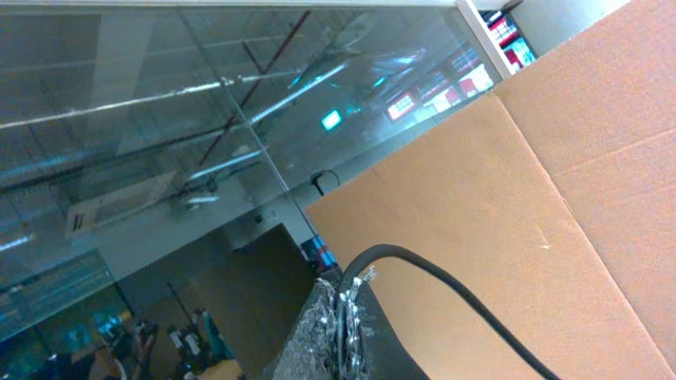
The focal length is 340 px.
farther item, the surface at (433, 44) vs the surface at (321, 326): the surface at (433, 44)
farther item, the surface at (657, 16) vs the surface at (194, 221): the surface at (194, 221)
farther item, the surface at (657, 174) vs the surface at (133, 144): the surface at (133, 144)
